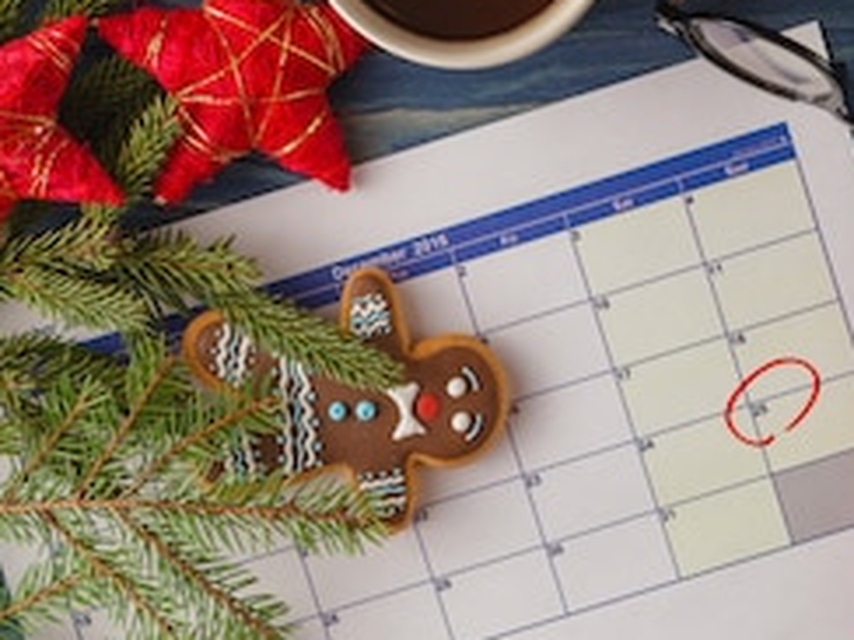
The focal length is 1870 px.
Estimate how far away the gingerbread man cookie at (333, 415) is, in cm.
81.8
